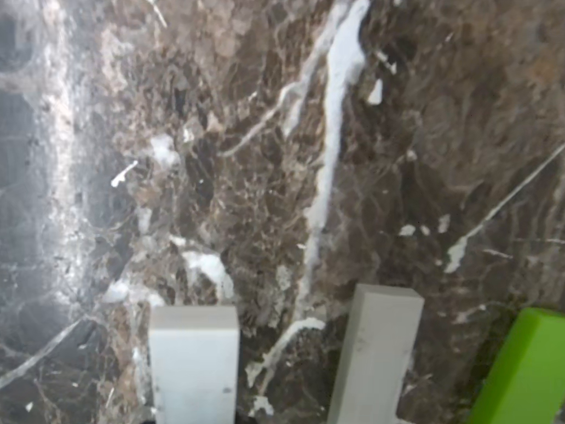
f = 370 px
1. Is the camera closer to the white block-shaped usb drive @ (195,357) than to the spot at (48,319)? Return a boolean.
true
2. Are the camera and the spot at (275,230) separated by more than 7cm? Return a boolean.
true
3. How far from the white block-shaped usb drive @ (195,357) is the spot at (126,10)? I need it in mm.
83mm
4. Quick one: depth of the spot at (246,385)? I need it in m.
0.12m
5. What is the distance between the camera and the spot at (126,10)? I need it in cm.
9cm
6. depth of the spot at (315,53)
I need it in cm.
10cm
